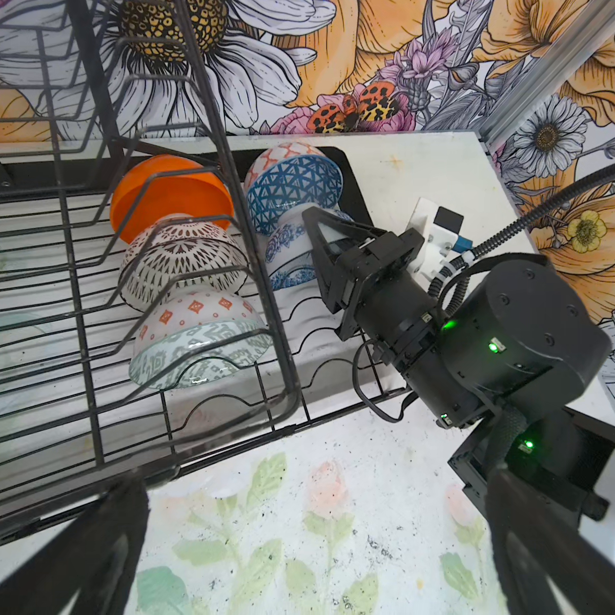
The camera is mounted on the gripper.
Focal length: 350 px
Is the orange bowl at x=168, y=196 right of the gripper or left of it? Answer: Left
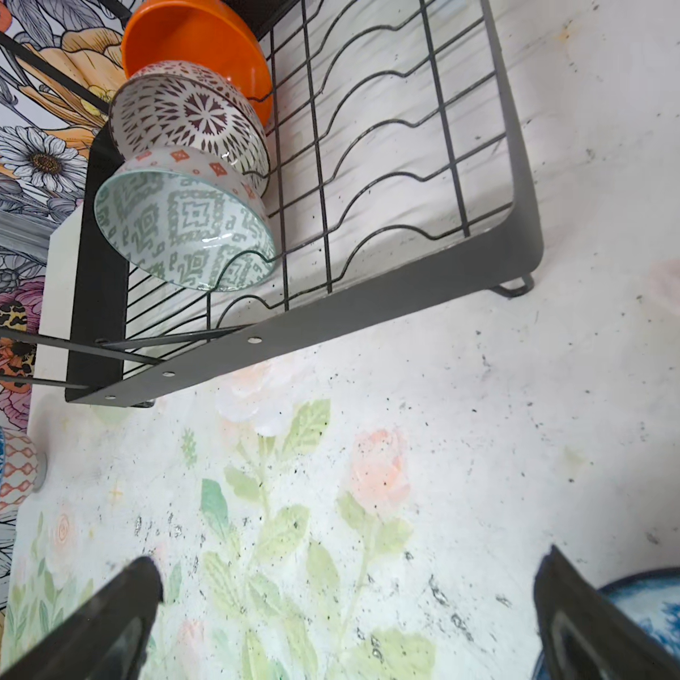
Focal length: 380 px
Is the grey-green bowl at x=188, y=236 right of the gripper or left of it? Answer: Left
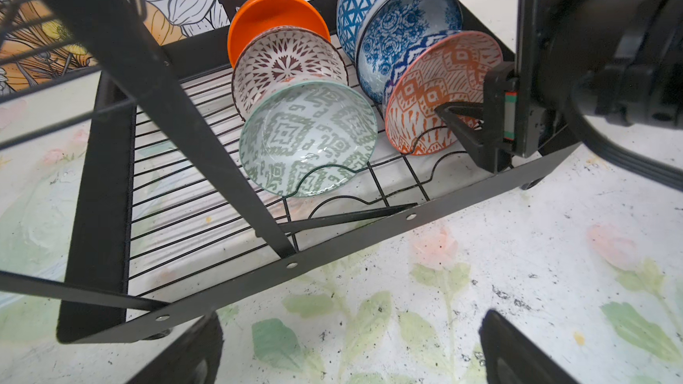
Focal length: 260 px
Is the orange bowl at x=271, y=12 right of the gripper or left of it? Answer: Left
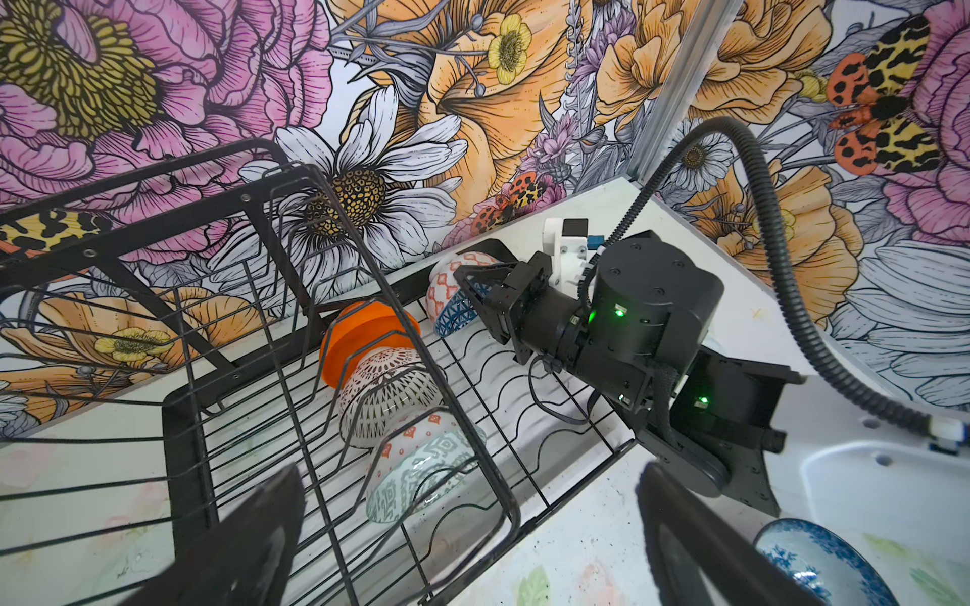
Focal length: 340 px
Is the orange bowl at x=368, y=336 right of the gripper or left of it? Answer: Left
